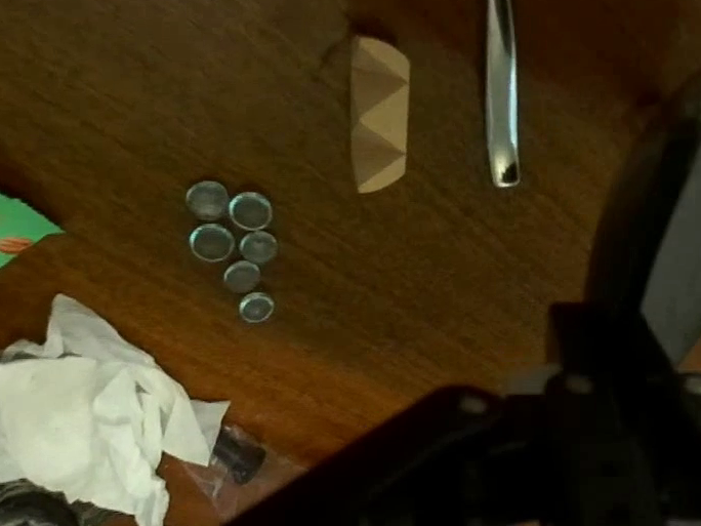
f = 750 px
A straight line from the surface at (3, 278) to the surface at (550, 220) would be 28.5 cm long.
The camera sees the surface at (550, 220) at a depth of 41.9 cm.
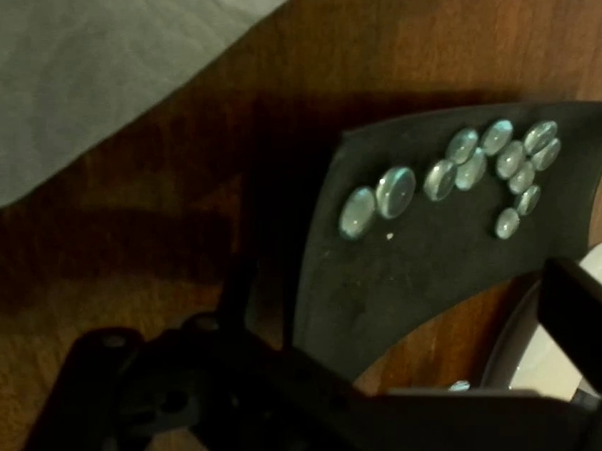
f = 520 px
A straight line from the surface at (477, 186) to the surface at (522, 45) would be 7.4 cm long.
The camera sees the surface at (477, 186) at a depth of 25.1 cm.
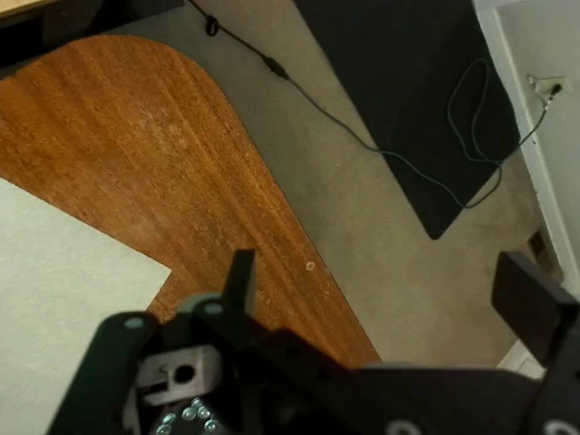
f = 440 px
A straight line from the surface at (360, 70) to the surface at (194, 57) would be 59.1 cm long.
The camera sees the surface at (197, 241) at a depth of 57.8 cm.
